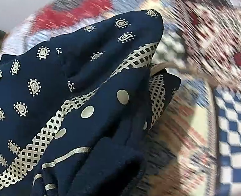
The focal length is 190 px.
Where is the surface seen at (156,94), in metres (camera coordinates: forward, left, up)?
(0.155, -0.030, 0.004)

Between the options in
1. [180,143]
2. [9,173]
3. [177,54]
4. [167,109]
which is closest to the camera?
[9,173]

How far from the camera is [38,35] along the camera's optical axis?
1.448ft

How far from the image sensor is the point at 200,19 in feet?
1.019

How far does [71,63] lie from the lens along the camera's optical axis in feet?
0.429

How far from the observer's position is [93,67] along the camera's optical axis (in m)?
0.134

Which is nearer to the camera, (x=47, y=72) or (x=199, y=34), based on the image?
(x=47, y=72)

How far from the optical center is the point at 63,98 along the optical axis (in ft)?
0.434

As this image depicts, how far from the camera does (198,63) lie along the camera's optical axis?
0.925ft

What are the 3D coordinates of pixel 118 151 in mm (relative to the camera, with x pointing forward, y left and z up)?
(80, 1, -23)

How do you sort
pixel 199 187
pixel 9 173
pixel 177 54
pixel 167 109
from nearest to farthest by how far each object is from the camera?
pixel 9 173 < pixel 199 187 < pixel 167 109 < pixel 177 54

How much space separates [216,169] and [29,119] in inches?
6.74

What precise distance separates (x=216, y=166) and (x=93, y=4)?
1.502ft

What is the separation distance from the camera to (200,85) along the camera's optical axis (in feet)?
0.743

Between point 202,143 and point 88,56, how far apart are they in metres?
0.137

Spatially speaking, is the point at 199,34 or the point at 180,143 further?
the point at 199,34

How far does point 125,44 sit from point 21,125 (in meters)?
0.095

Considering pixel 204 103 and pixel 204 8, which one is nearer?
pixel 204 103

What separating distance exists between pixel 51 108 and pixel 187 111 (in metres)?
0.146

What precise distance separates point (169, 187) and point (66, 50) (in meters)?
0.150

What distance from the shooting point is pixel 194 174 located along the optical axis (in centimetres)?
16.3

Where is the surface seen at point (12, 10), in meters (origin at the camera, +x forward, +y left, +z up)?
(1.168, 0.748, 0.697)

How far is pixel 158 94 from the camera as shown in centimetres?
15.7
